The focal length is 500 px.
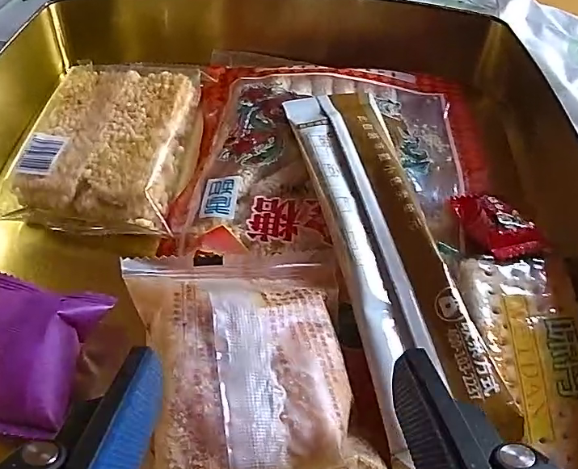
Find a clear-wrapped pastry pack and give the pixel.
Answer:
(256,381)

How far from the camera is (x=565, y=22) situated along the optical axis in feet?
1.227

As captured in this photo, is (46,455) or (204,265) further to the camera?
(204,265)

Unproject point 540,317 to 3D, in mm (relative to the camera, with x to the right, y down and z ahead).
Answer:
(91, 30, 162)

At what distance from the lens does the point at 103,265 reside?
0.649 feet

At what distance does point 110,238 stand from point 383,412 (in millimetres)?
135

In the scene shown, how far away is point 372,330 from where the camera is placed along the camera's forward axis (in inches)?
6.00

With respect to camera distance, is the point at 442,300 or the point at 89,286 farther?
the point at 89,286

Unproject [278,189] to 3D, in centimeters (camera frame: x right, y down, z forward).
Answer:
(-0.4, -1.8, 20.0)

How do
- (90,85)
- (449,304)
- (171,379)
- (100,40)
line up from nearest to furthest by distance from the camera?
1. (171,379)
2. (449,304)
3. (90,85)
4. (100,40)

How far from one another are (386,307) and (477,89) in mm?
180

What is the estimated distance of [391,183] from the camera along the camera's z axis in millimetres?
186

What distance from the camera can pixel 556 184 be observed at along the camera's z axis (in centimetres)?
20.1

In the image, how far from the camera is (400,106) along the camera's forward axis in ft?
0.800

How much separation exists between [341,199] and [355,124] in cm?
4.6

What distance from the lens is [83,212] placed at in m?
0.197

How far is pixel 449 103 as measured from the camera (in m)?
0.248

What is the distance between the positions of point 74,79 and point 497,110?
0.775ft
